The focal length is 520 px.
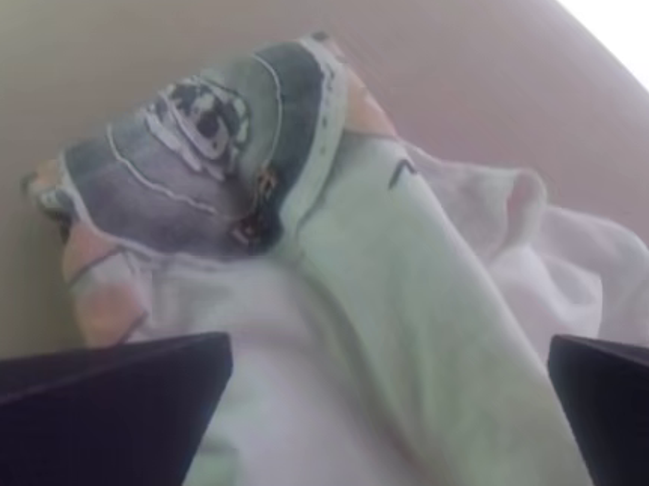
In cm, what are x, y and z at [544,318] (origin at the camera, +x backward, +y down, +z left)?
(-18.2, 2.9, -8.2)

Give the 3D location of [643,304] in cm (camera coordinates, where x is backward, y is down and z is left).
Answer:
(-20.7, 3.1, -14.7)

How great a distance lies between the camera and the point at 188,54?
304 mm

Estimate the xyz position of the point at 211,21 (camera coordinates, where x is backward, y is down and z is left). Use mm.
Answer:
(-315, -144, 78)

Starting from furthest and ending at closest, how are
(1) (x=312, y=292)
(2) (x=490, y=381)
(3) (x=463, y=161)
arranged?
(3) (x=463, y=161) → (1) (x=312, y=292) → (2) (x=490, y=381)

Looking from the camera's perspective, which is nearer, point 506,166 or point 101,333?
point 101,333

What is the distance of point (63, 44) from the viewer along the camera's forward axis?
0.302m

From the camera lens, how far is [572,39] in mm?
340

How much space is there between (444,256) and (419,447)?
63mm

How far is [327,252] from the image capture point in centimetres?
18.9

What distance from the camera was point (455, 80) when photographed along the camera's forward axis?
0.312m

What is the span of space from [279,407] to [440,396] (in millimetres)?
51

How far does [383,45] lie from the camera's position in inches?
12.49

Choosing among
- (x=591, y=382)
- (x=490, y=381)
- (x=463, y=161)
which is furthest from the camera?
(x=463, y=161)

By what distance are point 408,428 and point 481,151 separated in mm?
186

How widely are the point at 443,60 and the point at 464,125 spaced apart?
0.052 m

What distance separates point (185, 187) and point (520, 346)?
0.473 ft

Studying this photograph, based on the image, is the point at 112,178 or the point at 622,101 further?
the point at 622,101

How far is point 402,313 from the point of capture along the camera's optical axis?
0.166 m

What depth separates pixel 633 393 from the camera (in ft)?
0.222

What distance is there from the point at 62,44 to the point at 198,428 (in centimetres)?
31.0

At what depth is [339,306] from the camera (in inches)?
7.10

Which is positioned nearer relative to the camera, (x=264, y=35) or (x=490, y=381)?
(x=490, y=381)
